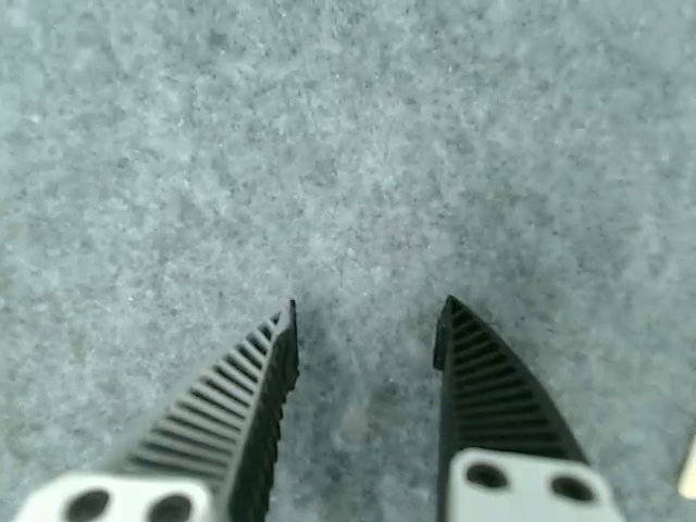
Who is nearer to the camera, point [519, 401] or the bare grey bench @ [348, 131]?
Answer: Point [519, 401].
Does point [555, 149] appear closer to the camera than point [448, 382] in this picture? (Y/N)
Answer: N.
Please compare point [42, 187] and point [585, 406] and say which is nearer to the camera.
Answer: Point [42, 187].
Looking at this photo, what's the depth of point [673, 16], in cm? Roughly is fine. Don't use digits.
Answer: Fourteen centimetres.
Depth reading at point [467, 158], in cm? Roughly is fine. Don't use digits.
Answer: Fourteen centimetres.
